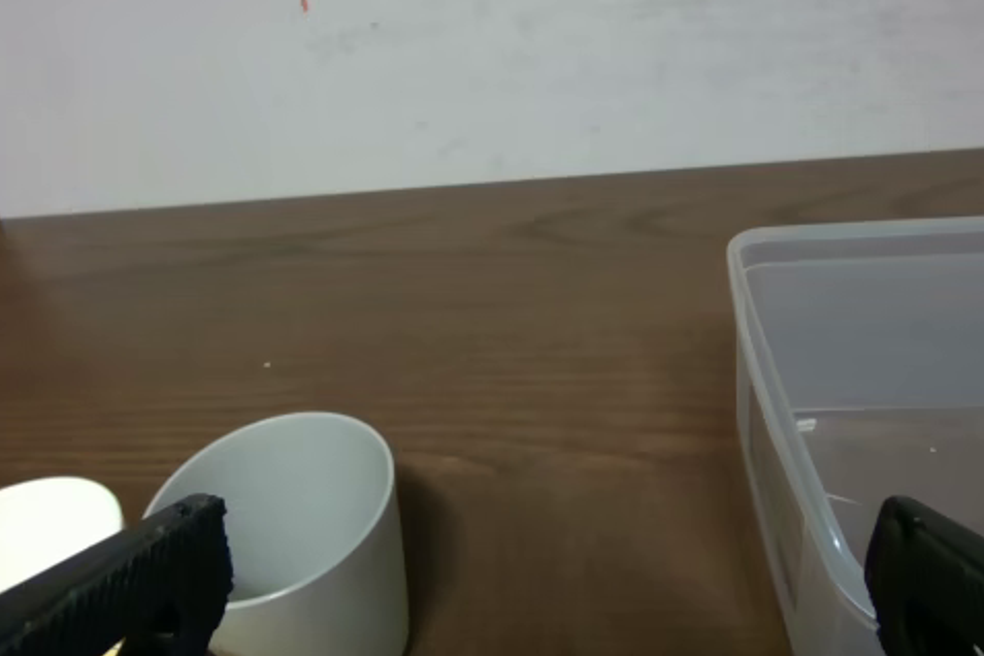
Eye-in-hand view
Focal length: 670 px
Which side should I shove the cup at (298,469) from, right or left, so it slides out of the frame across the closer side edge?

right

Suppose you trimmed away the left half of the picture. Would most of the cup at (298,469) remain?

no

